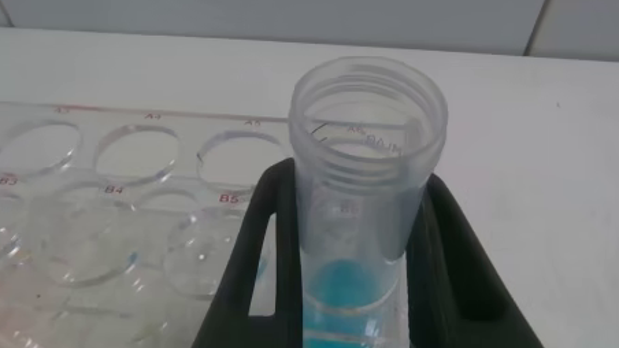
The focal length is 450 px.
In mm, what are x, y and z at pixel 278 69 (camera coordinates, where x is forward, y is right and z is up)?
(319, -22, 74)

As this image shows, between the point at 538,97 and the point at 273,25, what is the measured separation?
193mm

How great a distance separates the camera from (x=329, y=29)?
333mm

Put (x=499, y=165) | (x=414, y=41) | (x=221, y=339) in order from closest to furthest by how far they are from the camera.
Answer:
(x=221, y=339) → (x=499, y=165) → (x=414, y=41)

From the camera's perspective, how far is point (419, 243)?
10.5 centimetres

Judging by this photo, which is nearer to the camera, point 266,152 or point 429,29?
point 266,152

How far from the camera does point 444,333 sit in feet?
0.252

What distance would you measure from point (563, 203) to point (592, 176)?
0.031 meters

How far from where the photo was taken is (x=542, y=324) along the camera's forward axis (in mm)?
185

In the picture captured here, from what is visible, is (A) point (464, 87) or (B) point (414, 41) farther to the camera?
(B) point (414, 41)

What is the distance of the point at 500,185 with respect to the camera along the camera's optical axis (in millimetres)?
241

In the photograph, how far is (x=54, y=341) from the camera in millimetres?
175

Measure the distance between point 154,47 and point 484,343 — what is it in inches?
12.91

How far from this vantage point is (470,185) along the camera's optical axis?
24.1 centimetres

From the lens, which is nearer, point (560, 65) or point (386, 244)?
point (386, 244)

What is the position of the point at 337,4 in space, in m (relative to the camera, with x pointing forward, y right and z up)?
(0.320, 0.020, 0.119)

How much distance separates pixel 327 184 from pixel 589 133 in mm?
239

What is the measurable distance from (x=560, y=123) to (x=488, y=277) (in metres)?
0.232

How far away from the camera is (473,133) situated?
271mm

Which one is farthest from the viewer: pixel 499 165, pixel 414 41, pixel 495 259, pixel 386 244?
pixel 414 41

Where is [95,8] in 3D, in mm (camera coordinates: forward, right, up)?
(340, -161, 124)

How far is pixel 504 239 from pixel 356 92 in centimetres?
13.9

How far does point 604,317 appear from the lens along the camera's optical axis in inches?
7.34
